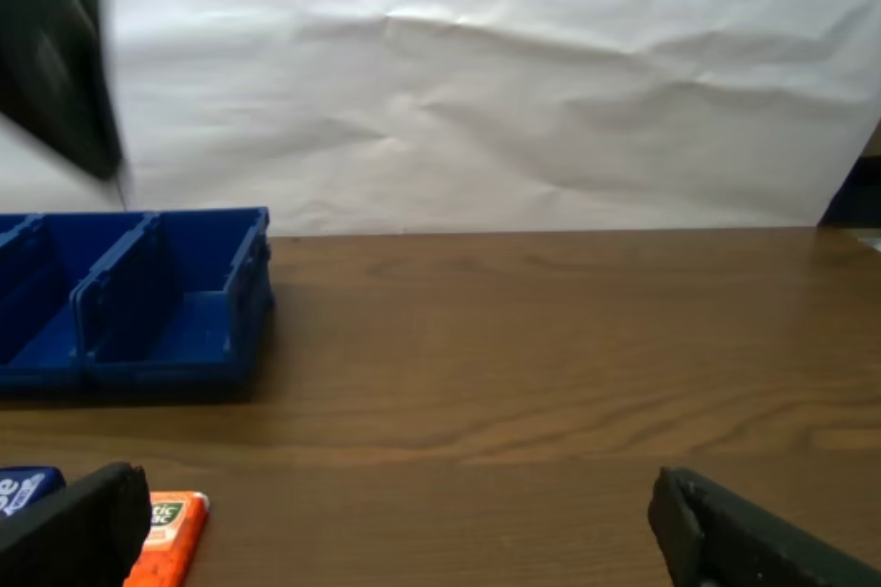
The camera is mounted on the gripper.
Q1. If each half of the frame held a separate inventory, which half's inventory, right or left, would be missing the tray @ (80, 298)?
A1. right

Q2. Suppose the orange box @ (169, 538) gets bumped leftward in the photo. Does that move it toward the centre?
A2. no

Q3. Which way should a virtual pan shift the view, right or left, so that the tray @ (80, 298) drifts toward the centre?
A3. left

